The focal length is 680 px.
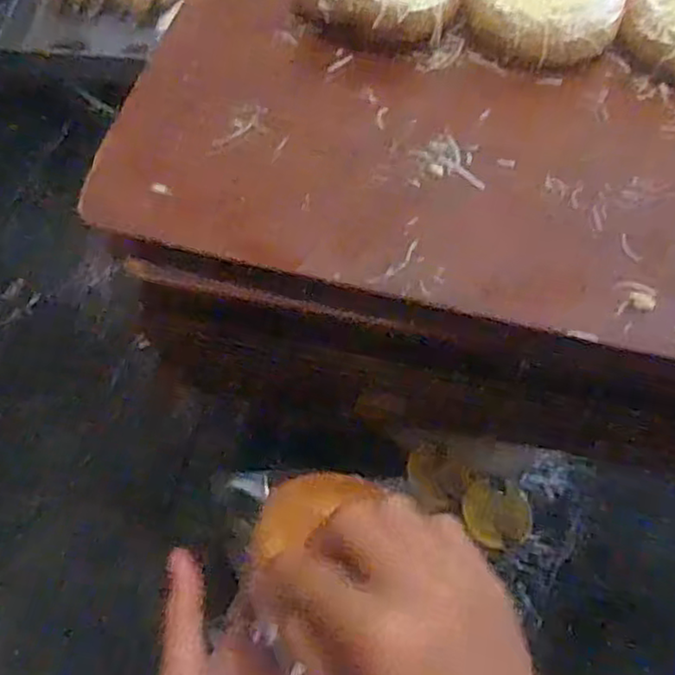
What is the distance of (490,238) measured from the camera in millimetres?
332

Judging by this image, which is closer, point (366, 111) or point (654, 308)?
point (654, 308)

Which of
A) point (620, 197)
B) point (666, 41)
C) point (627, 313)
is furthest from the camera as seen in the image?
point (666, 41)

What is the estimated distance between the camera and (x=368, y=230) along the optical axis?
32.6 cm

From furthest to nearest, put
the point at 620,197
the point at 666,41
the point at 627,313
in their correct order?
the point at 666,41 → the point at 620,197 → the point at 627,313

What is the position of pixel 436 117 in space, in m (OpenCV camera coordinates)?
(0.056, -0.125, 0.373)

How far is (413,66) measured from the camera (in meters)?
0.40

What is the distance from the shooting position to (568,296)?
1.046 ft

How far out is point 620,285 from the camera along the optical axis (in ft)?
1.05

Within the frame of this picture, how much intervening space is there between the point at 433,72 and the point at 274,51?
96 millimetres

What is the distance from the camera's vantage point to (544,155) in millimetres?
365

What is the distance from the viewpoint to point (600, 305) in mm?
317

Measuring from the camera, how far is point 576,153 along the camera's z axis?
367 millimetres

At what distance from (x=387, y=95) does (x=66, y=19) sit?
101.8cm

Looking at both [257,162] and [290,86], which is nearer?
[257,162]

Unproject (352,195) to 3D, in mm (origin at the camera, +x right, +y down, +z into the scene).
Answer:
(7, -73, 337)

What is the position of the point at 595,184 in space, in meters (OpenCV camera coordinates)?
(0.136, -0.082, 0.357)

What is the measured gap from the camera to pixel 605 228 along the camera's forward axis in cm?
34.2

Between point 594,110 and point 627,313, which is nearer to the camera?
point 627,313

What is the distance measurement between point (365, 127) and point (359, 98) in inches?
1.00

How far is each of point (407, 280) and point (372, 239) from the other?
27mm

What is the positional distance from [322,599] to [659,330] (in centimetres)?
18.8

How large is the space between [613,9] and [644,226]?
0.15m
